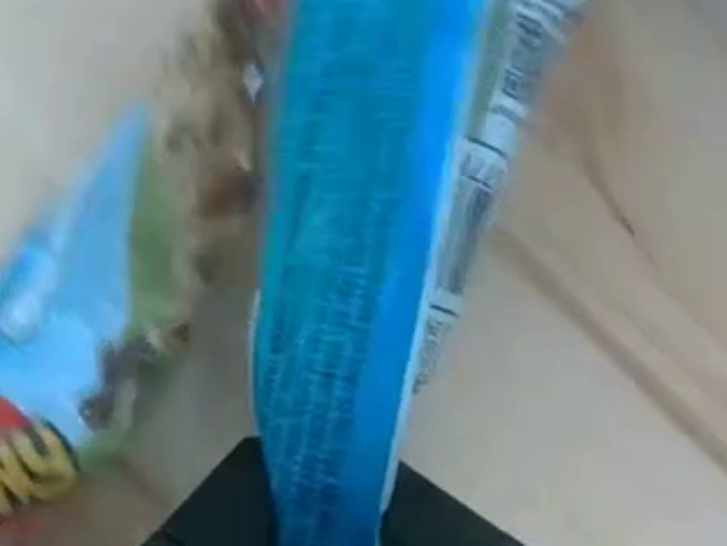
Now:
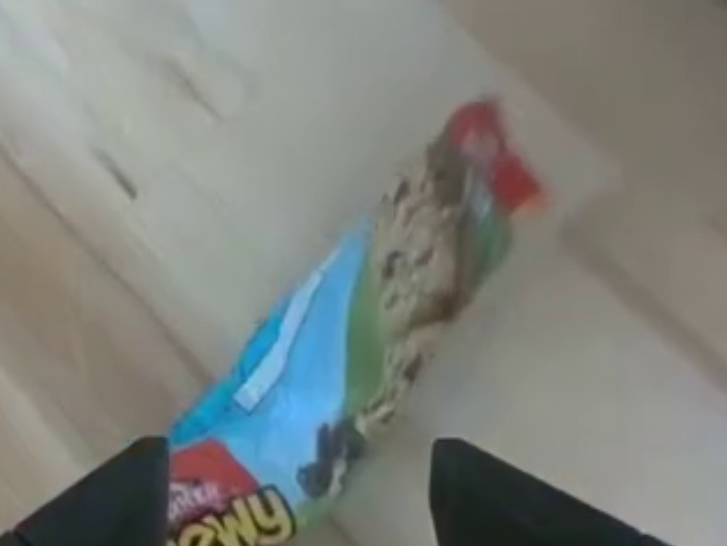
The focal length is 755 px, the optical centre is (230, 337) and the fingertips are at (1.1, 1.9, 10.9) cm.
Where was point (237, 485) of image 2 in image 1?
[2, 425]
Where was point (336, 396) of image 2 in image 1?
[121, 311]
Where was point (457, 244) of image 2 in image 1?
[251, 113]
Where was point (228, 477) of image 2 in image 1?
out of view
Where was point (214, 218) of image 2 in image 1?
out of view
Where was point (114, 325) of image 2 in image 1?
out of view
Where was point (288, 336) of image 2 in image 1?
[60, 247]
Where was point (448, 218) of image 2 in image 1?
[239, 84]
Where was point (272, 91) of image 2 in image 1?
out of view
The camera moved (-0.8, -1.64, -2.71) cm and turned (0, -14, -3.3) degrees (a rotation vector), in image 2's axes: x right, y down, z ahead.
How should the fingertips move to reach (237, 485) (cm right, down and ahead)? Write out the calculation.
In image 1: (2, 425)
Lens distortion: small
Corrected for the turn = (2, 425) rotated by (0, 14, 3.3) degrees = (189, 414)
Parallax in y = 414 − 485 = -71 px
Pixels from centre = 414 − 337 = 77 px
Depth = (focal length × move down − pixels from centre × move ahead) / parallax = (755 × (-1.64) − 77 × (-2.71)) / (-71) = (-1238.2 − (-208.67)) / (-71) = -1029.53 / (-71) = 14.5 cm
Right of the camera = (x − centre x) × depth / focal length = (237 − 230) × 14.5 / 755 = 0.1 cm
Down from the camera = (y − centre y) × depth / focal length = (485 − 337) × 14.5 / 755 = 2.8 cm
From the fingertips = (right, down, depth) − fingertips = (0.1, 2.8, 14.5) − (1.1, 1.9, 10.9) = (-1.0, 0.9, 3.6) cm
Would closing now pinch that exact spot? no
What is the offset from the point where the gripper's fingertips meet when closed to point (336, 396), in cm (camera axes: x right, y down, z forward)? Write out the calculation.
In image 1: (121, 311)
Lens distortion: small
Corrected for the turn = (121, 311) rotated by (0, 14, 3.3) degrees = (308, 310)
Parallax in y = 310 − 396 = -86 px
Pixels from centre = 310 − 337 = -27 px
Depth = (focal length × move down − pixels from centre × move ahead) / parallax = (755 × (-1.64) − (-27) × (-2.71)) / (-86) = (-1238.2 − 73.17) / (-86) = -1311.37 / (-86) = 15.2 cm
Right of the camera = (x − centre x) × depth / focal length = (336 − 230) × 15.2 / 755 = 2.1 cm
Down from the camera = (y − centre y) × depth / focal length = (396 − 337) × 15.2 / 755 = 1.2 cm
From the fingertips = (right, down, depth) − fingertips = (2.1, 1.2, 15.2) − (1.1, 1.9, 10.9) = (1.0, -0.7, 4.3) cm
Would closing now pinch that exact spot? no
